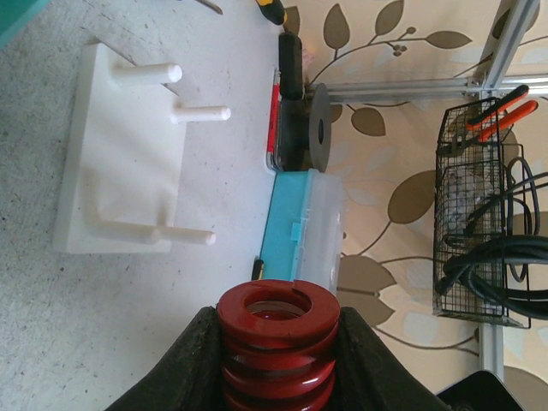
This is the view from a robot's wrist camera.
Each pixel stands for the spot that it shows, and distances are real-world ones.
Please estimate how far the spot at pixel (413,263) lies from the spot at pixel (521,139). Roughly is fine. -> 345 mm
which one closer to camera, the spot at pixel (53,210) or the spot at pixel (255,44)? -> the spot at pixel (53,210)
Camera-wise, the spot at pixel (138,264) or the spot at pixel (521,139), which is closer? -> the spot at pixel (138,264)
